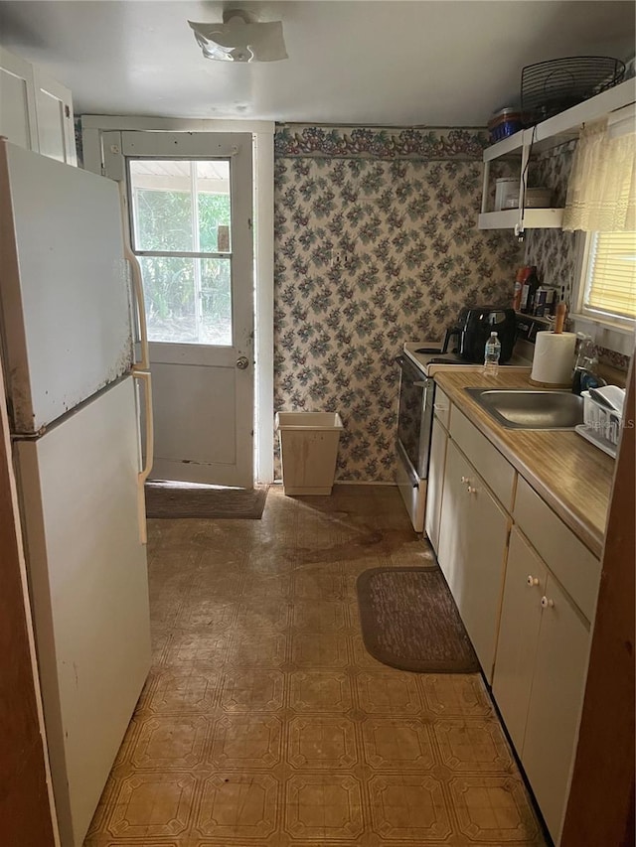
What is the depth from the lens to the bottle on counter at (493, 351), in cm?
292.6
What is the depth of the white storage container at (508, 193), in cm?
302.7
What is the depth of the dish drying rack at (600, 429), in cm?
187.4
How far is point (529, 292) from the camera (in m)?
3.229
